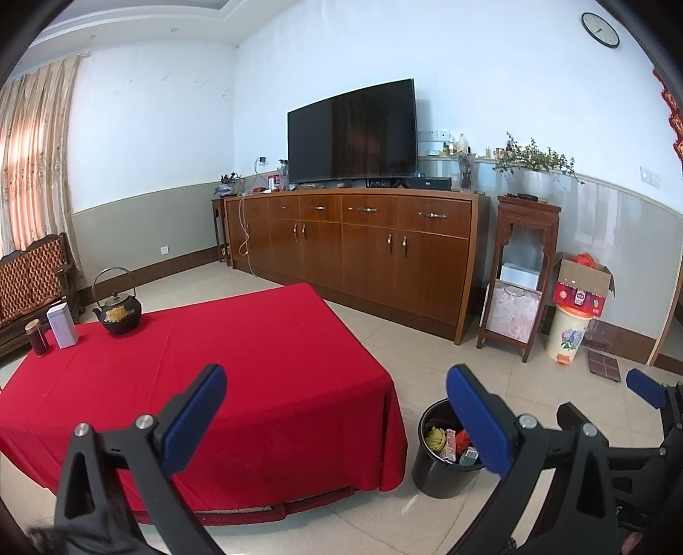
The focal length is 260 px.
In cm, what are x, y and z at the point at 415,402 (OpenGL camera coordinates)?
(32.3, -43.4, -92.6)

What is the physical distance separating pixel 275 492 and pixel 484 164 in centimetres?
175.3

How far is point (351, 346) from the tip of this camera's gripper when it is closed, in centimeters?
41.2

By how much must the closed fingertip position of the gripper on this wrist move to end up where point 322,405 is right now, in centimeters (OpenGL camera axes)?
(-1.8, -15.2, -26.9)

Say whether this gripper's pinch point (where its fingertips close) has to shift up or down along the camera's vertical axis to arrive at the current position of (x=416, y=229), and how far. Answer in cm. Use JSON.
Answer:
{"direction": "up", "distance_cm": 34.6}

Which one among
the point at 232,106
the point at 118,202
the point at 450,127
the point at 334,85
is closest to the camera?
the point at 450,127

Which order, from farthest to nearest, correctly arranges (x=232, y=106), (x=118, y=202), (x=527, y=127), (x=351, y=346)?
1. (x=232, y=106)
2. (x=118, y=202)
3. (x=527, y=127)
4. (x=351, y=346)

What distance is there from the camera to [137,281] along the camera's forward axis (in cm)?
226.8

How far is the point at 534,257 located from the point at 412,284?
787mm

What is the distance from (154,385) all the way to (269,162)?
8.373ft

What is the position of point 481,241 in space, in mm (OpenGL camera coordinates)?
(773, 263, -1191)

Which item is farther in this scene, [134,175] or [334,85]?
[134,175]

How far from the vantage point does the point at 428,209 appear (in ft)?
3.815

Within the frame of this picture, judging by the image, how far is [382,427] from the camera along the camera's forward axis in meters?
0.464

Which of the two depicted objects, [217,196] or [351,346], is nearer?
[351,346]

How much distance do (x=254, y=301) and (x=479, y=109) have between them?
1635 millimetres

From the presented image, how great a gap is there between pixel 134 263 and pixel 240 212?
53.31 inches

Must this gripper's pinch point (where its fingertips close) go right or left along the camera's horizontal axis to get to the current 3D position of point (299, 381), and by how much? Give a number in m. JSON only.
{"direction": "left", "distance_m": 0.059}

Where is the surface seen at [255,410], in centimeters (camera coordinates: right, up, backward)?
(-12.5, -19.0, -37.3)

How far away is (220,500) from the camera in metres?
0.407

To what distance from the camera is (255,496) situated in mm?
431

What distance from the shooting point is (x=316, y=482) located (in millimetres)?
473

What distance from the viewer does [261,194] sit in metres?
1.962

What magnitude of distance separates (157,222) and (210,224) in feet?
2.186

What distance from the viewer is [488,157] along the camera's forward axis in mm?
1196

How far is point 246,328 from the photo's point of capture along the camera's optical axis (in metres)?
0.618

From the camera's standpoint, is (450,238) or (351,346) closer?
(351,346)
